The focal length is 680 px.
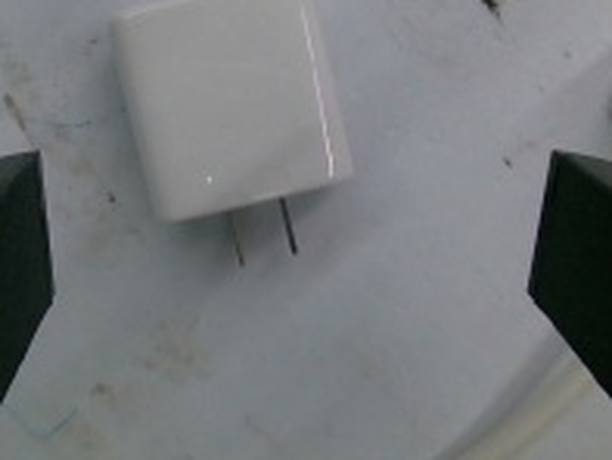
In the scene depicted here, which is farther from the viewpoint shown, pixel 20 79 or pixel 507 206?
pixel 507 206

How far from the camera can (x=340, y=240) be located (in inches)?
7.14

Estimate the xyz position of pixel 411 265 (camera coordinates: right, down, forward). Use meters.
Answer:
(0.027, 0.009, 0.185)

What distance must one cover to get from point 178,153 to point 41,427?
0.09 m

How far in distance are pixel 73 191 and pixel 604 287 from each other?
12.6cm

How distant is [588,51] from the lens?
0.598 ft

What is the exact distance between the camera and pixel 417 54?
0.580ft

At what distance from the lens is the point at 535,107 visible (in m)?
0.18

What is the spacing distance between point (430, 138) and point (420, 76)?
0.65 inches

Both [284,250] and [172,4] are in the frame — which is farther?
[284,250]

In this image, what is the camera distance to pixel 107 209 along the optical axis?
173 mm

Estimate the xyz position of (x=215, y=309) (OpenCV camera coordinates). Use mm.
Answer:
(-24, 21, 180)

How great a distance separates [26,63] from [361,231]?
0.321ft

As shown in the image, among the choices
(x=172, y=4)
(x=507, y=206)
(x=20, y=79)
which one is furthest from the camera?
(x=507, y=206)

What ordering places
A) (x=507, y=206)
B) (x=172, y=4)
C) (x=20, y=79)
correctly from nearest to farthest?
(x=172, y=4), (x=20, y=79), (x=507, y=206)

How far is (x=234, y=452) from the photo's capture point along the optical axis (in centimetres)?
18.6

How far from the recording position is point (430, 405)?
191mm

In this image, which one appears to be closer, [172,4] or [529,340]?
[172,4]

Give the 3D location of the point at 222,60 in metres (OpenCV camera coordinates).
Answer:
(-0.019, -0.037, 0.146)

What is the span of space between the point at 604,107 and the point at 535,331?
0.06m

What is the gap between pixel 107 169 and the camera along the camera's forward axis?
17.1 cm

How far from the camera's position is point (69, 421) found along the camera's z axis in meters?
0.18

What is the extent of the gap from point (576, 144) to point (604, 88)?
0.053ft
